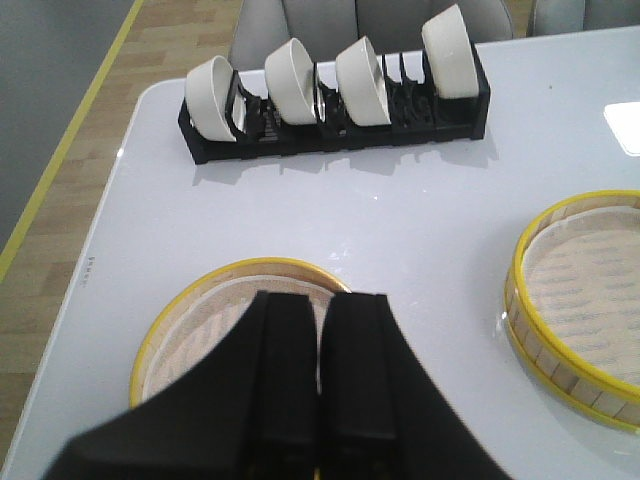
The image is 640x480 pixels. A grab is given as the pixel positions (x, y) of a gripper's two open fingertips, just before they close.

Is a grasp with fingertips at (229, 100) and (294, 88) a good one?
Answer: No

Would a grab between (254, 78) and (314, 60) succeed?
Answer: Yes

